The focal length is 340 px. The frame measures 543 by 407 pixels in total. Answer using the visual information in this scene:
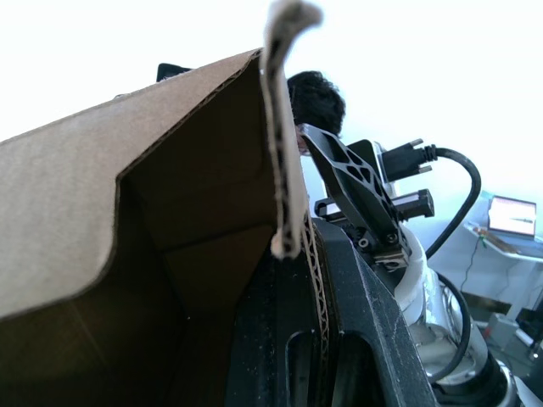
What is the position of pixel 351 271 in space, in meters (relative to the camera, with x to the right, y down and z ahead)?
(0.016, 0.014, 0.069)

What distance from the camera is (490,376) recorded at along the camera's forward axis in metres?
0.262

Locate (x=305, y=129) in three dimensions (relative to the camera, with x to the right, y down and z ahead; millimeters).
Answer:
(12, -28, 126)

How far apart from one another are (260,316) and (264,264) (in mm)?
12

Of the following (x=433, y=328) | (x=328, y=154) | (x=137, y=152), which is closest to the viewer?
(x=137, y=152)

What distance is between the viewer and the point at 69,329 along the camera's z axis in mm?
120

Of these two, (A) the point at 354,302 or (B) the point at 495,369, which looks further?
(B) the point at 495,369

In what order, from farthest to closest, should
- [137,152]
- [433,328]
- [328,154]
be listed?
[433,328] > [328,154] > [137,152]

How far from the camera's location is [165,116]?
2.34 inches

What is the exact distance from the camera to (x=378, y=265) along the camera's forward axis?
0.167 m

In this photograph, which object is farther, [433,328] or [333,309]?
[433,328]

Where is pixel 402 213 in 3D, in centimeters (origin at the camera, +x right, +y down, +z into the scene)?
(6.6, 0.5, 16.8)

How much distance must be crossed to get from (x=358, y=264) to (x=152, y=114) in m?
0.051

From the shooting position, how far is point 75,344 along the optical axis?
121 millimetres

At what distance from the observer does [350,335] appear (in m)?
0.058

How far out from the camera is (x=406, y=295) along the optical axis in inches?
6.94

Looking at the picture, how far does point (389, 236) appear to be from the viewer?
0.523 ft

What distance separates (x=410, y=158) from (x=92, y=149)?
18.5 cm

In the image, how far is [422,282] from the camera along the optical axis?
0.184 metres

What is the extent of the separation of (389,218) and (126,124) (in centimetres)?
12.3

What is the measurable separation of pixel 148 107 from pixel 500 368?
1.095 ft

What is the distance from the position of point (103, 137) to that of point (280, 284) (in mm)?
44

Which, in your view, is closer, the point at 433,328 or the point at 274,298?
the point at 274,298
